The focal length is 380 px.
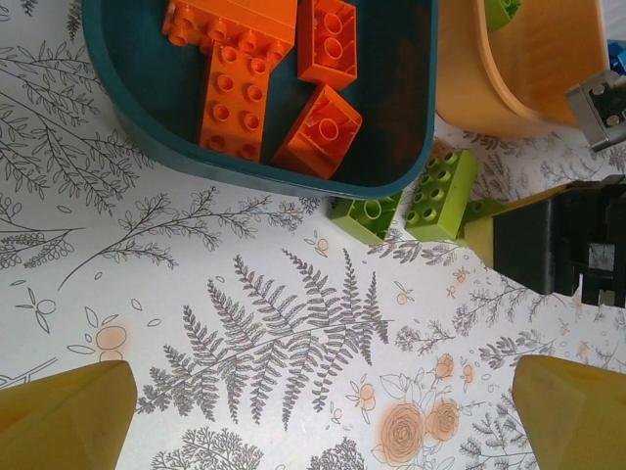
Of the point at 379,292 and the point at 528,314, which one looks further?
the point at 528,314

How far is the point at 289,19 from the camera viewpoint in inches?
7.97

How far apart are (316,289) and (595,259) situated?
0.504ft

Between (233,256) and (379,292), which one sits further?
(379,292)

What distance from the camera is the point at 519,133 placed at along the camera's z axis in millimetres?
302

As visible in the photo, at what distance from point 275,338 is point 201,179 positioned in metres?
0.098

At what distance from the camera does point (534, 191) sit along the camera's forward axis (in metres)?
0.363

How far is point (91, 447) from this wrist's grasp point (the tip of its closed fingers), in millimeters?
52

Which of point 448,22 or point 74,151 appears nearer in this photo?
point 74,151

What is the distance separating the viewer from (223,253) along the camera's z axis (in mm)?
208

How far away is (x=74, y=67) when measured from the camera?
181 millimetres

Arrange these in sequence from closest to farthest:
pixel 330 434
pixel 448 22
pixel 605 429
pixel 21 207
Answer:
pixel 605 429, pixel 21 207, pixel 330 434, pixel 448 22

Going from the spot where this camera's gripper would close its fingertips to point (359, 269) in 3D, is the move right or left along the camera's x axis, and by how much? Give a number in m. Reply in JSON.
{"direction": "right", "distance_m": 0.027}

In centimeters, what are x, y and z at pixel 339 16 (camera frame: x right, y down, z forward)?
(1.5, -13.6, 23.5)

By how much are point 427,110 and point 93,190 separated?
0.174m

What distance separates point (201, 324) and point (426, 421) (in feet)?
0.583

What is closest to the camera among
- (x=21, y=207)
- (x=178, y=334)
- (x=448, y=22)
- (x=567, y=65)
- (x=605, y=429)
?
(x=605, y=429)

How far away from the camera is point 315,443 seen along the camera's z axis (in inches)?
8.85

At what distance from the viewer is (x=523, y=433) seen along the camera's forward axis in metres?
0.321

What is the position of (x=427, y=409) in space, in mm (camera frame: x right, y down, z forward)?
(80, 124, 271)

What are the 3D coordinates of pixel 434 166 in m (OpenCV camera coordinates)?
(0.086, -0.050, 0.277)

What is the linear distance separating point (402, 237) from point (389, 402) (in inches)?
4.45

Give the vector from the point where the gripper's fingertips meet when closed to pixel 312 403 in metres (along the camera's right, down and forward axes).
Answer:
(-0.004, 0.066, 0.133)

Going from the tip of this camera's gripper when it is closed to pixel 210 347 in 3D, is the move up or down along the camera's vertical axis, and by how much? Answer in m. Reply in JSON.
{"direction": "down", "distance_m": 0.024}

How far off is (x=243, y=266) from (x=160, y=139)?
9.5cm

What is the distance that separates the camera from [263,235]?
0.725 ft

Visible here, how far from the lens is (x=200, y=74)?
0.681ft
